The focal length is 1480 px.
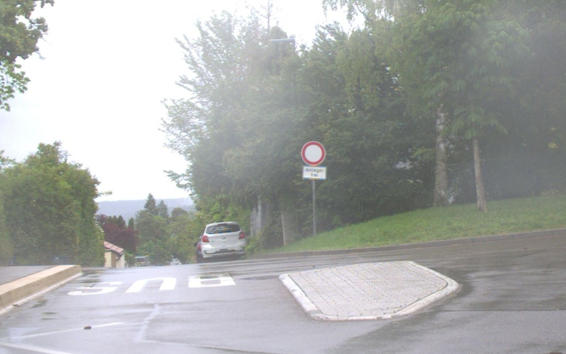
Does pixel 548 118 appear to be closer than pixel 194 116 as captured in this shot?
Yes

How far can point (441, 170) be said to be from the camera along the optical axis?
40672 millimetres

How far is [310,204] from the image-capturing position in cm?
4121

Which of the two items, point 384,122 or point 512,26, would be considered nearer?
point 512,26

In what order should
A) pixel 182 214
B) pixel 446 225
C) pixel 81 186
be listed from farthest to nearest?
pixel 81 186, pixel 182 214, pixel 446 225

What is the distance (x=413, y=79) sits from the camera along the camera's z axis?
3624 centimetres

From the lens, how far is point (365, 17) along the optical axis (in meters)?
36.7

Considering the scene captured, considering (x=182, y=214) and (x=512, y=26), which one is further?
(x=182, y=214)

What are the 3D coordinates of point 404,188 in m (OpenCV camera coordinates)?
(3.29, 0.31, 40.09)

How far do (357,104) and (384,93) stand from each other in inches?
113

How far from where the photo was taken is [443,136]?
39803 millimetres

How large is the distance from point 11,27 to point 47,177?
21.3m

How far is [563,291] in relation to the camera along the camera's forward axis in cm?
1530

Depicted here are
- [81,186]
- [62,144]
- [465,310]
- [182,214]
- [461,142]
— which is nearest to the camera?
[465,310]

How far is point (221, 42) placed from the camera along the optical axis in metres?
65.2

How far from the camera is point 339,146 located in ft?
119

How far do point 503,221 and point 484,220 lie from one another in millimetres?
473

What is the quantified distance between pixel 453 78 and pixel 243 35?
3272 cm

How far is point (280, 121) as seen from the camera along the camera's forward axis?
4007 cm

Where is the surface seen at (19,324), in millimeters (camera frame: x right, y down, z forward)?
(-2626, 1464, 14859)

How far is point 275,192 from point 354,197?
664cm

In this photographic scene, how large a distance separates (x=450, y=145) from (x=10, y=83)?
431 inches

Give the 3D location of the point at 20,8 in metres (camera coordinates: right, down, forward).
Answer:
(-5.01, -3.21, 28.52)
